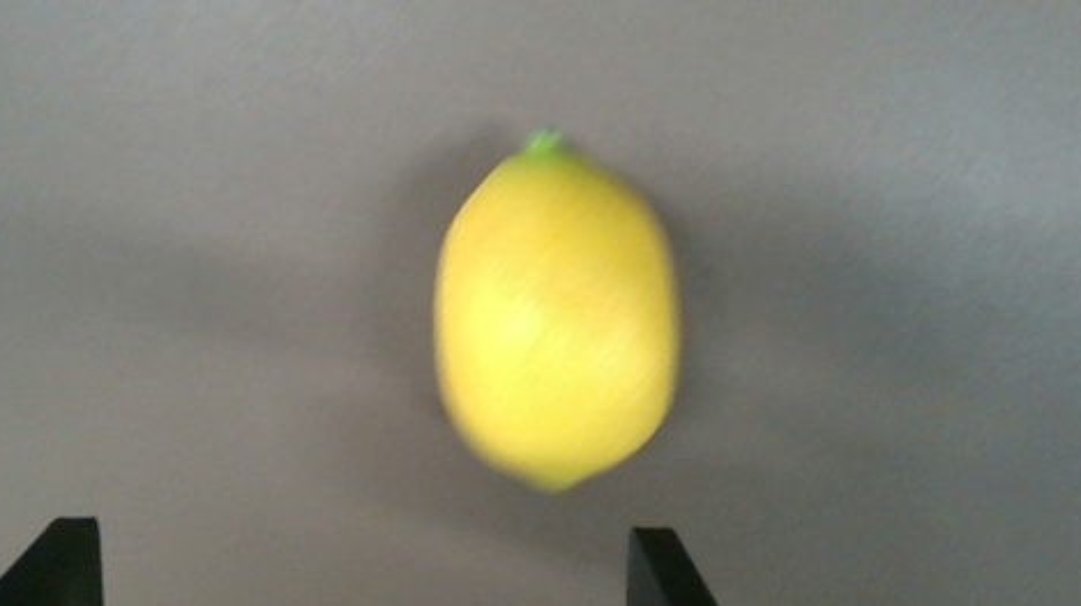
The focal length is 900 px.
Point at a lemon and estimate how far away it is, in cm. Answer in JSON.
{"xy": [556, 279], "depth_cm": 21.9}
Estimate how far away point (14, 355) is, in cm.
28.6
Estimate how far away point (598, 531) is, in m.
0.278
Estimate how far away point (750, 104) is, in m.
0.256
